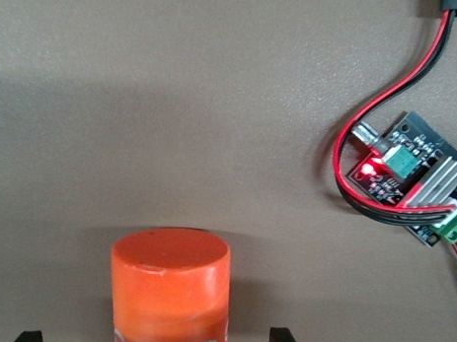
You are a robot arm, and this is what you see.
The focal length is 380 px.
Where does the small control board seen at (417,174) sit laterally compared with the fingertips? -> right 4.2 in
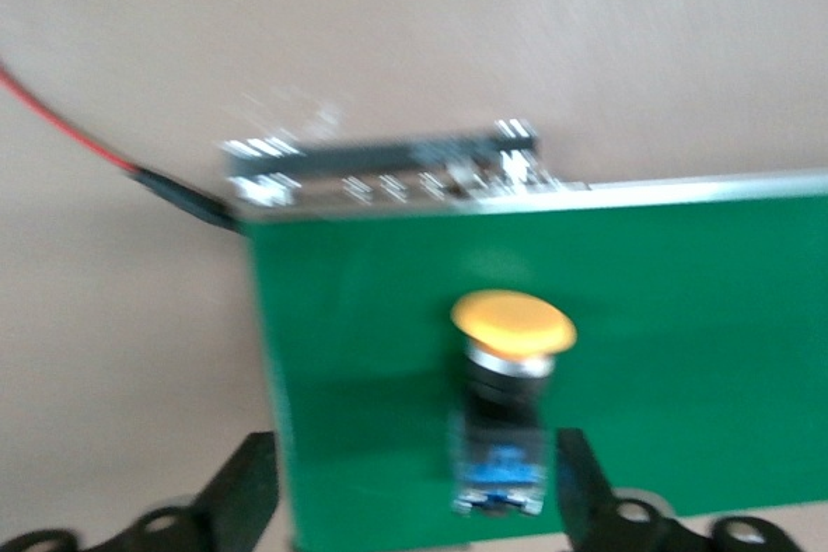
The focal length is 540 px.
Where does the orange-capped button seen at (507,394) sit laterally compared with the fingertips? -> right 1.2 in
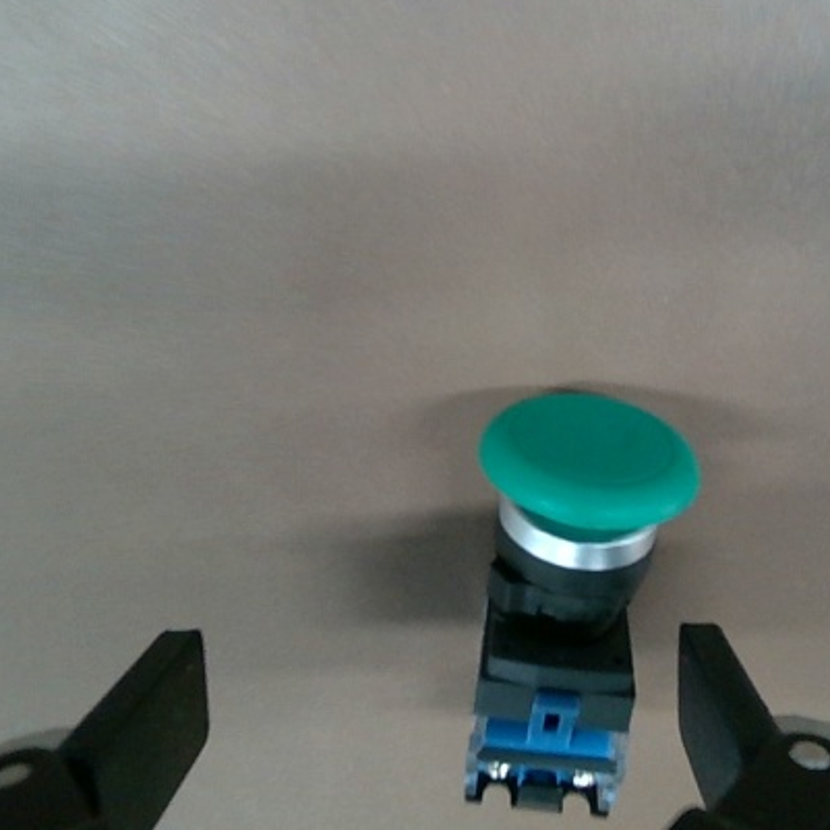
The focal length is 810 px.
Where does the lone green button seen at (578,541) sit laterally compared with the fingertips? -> right 1.0 in
